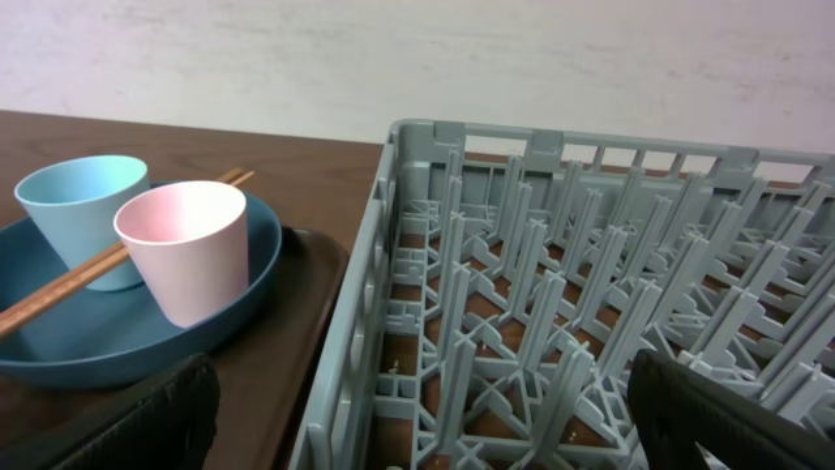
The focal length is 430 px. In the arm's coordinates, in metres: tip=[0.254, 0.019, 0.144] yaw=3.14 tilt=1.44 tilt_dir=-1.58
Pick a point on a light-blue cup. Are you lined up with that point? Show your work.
Light-blue cup: at (97, 176)
Going straight down, the gripper lands: below the image
Error right in the image ≈ -0.238 m
Error up in the image ≈ 0.227 m
Image right, in the arm's axes = (cos(yaw), sin(yaw)) = (cos(3.14), sin(3.14)) = (-1.000, 0.002)
Image up, in the arm's axes = (-sin(yaw), cos(yaw)) = (-0.002, -1.000)
Move = error right × image right + error up × image up = -0.238 × (-1.000, 0.002) + 0.227 × (-0.002, -1.000) = (0.238, -0.227) m
Target = tip + move = (0.254, 0.019) + (0.238, -0.227) = (0.492, -0.208) m
Length of the move = √(0.238² + (-0.227)²) = 0.329 m
Lined up (within 0.02 m)? 0.329 ≥ 0.02, so no
